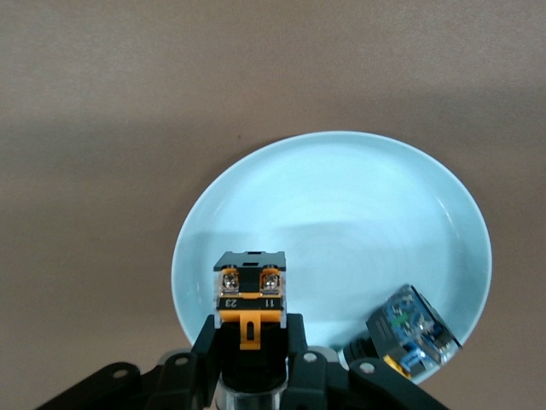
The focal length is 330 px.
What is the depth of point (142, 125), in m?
0.179
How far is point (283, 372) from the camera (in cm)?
13.8
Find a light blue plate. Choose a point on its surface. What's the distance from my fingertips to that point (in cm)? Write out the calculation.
Where the fingertips would meet: pixel (255, 333), depth ≈ 16.4 cm
Light blue plate: pixel (368, 217), depth ≈ 19.2 cm
Ahead = object depth - fingertip depth = 19.2 - 16.4 = 2.8 cm
Right of the fingertips ≈ 6.5 cm
Down from the fingertips ≈ -5.7 cm
Straight-line distance = √(ahead² + right² + down²) = √(2.8² + 6.5² + (-5.7)²) = 9.1 cm
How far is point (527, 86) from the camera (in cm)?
16.9
